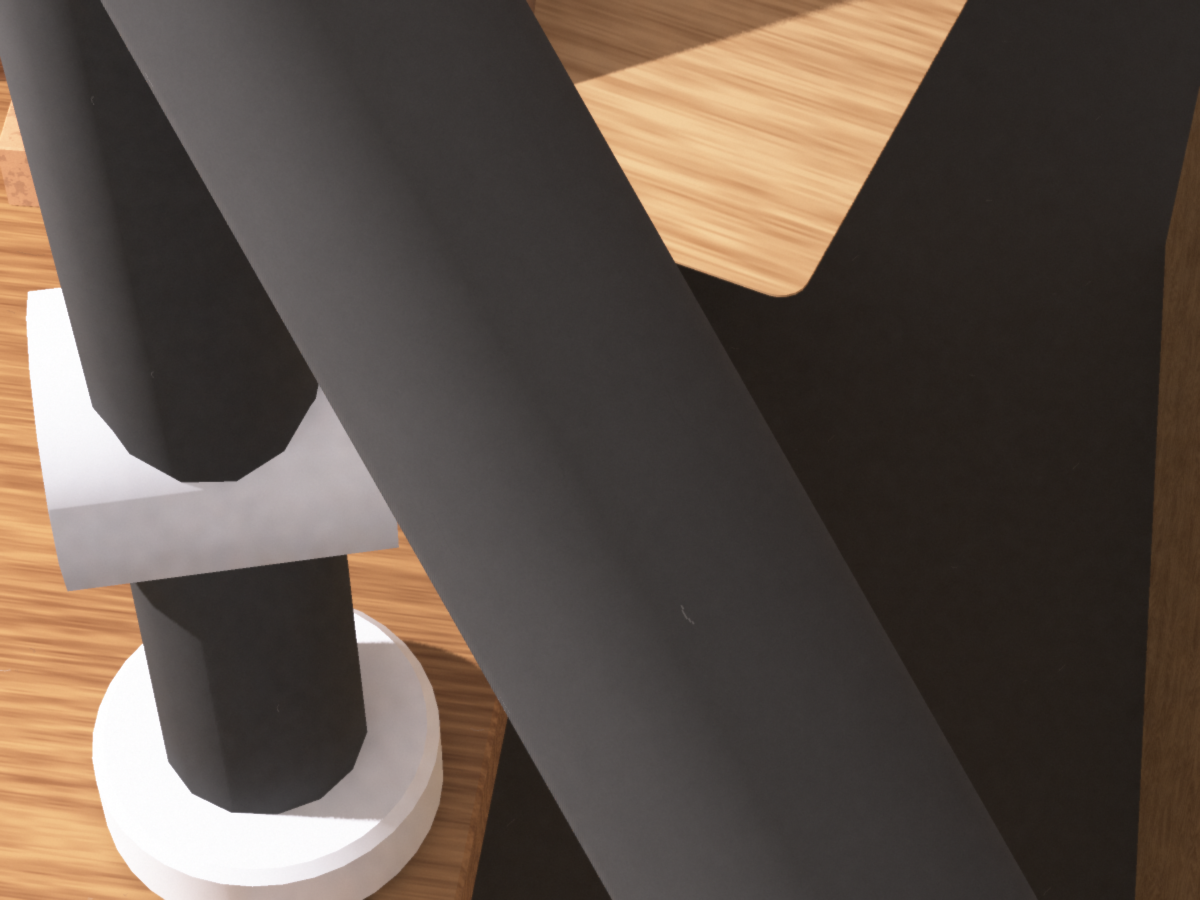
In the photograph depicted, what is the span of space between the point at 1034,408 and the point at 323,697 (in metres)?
1.28

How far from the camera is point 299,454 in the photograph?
847 mm

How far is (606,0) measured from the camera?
1279mm

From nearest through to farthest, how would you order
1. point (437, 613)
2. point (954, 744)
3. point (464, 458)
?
point (464, 458), point (437, 613), point (954, 744)

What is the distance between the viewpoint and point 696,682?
1.729 feet

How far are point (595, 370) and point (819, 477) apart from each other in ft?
5.29

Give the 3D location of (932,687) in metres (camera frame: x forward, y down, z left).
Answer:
(2.024, 0.158, -0.222)

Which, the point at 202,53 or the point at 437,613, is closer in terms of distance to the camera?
the point at 202,53

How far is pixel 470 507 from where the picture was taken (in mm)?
533

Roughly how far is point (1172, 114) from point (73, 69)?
179.0 cm

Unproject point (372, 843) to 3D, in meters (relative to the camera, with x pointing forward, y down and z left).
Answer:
(0.992, 0.128, 0.074)

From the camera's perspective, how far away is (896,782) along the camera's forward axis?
53.4 cm

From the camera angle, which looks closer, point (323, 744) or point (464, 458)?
point (464, 458)

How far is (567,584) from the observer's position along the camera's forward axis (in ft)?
1.73

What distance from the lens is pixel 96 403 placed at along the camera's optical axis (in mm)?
833

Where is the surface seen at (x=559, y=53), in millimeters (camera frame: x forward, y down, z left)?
(1260, -164, 17)

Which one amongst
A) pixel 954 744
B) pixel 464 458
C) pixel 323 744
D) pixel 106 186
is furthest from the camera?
pixel 954 744

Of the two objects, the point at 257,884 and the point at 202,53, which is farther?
the point at 257,884

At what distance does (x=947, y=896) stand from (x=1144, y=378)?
1.69 metres

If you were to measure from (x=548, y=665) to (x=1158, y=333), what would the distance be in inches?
68.32

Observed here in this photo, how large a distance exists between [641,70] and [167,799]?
405 mm

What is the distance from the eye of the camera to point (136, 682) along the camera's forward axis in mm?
1027

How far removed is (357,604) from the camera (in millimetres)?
1089
